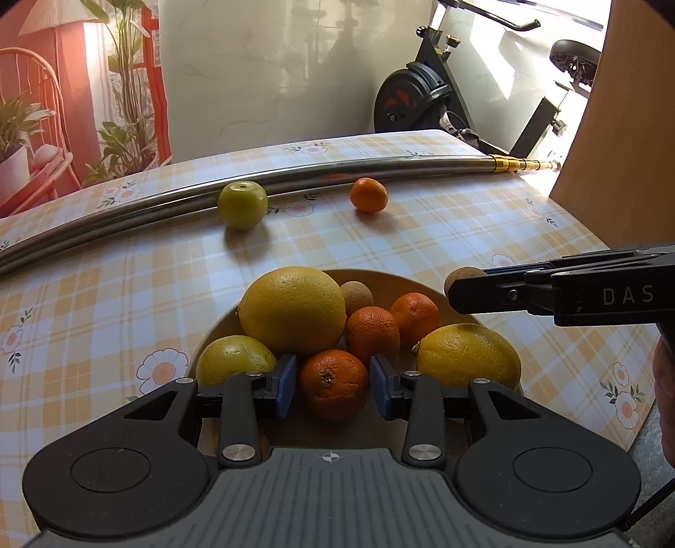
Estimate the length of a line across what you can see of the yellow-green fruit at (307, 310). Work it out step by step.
Actual size ≈ 6.0 cm
Edge pixels: (239, 304), (345, 314)
Size in the image = √((345 − 239)² + (314 − 304)²) = 106 px
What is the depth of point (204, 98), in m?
1.069
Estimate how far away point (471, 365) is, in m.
0.146
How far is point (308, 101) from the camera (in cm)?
129.2
